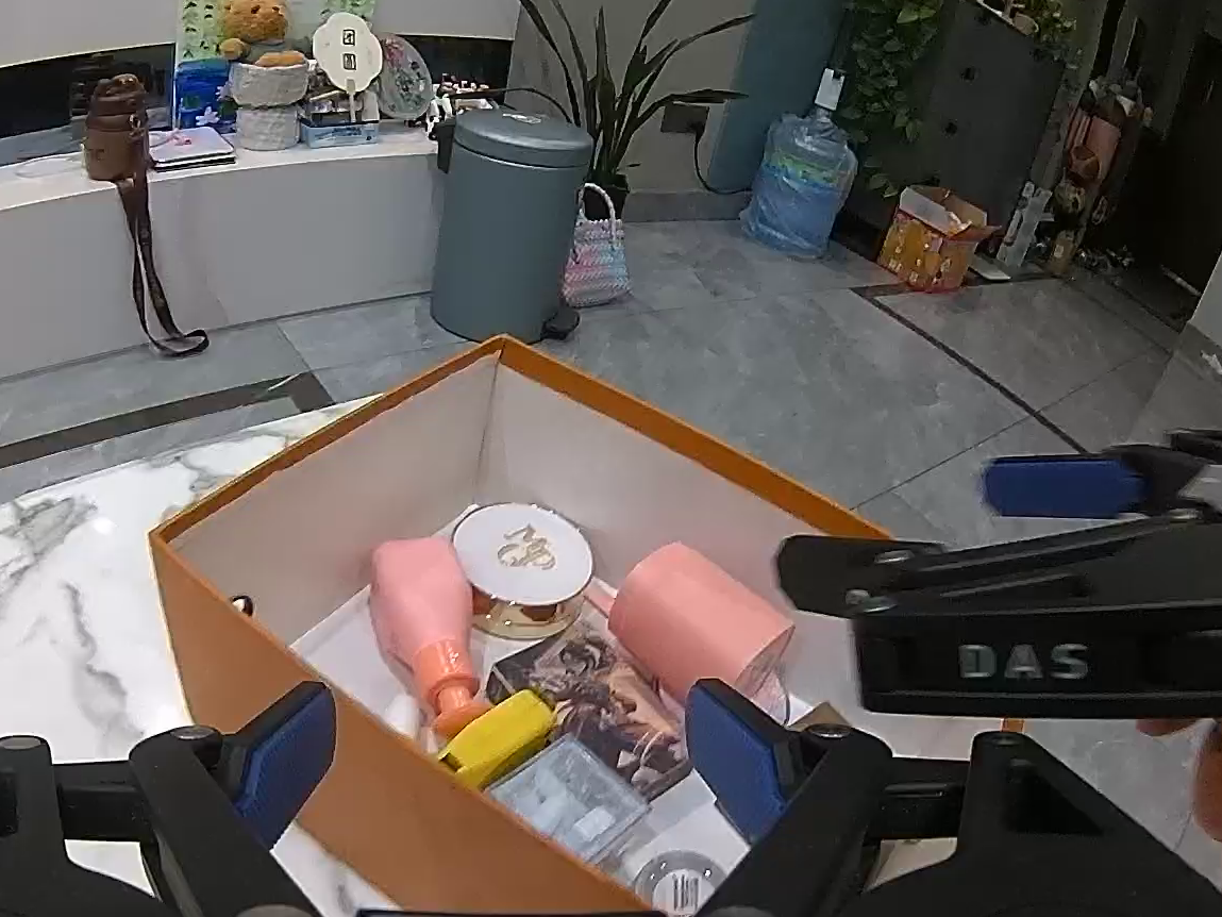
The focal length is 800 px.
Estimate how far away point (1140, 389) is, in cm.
207.7
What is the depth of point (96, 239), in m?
1.090
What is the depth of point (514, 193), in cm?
123.9
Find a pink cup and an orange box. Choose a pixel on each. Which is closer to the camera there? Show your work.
Pink cup: at (686, 619), depth ~ 33.4 cm
Orange box: at (934, 235), depth ~ 207.9 cm
Compare the depths: 33.4 < 207.9
Answer: pink cup
